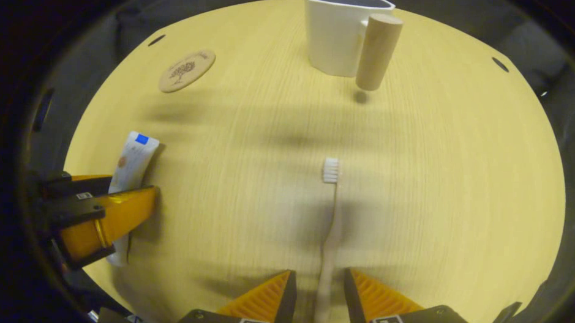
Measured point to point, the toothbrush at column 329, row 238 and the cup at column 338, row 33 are 21 centimeters apart.
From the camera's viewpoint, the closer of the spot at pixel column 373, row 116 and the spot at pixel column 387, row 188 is the spot at pixel column 387, row 188.
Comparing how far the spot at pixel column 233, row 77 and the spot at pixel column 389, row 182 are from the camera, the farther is the spot at pixel column 233, row 77.
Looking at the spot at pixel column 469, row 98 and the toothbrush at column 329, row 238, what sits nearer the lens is the toothbrush at column 329, row 238.
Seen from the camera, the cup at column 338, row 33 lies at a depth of 15 centimeters.
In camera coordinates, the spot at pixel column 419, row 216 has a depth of 14 centimeters.
